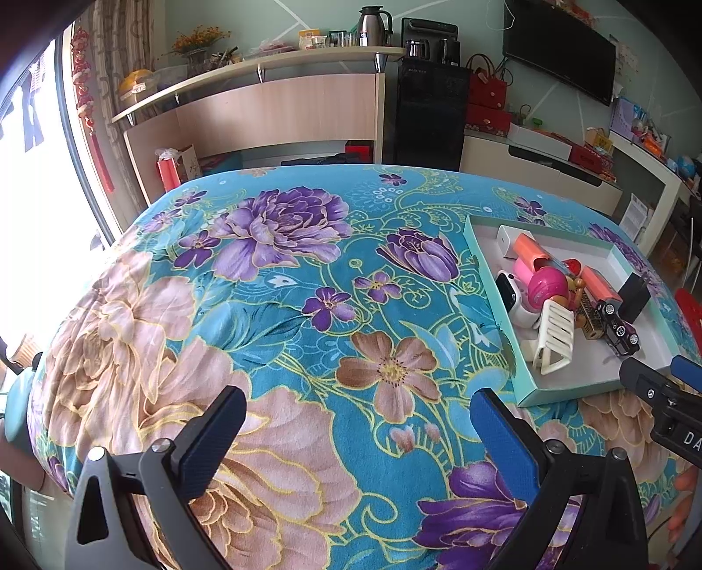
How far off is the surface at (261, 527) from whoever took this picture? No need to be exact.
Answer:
12 cm
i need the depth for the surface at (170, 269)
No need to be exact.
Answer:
27 cm
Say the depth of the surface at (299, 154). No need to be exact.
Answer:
146 cm
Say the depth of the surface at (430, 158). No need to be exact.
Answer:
116 cm
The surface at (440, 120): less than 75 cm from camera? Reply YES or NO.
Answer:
NO
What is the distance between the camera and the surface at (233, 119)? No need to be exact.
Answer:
112 cm
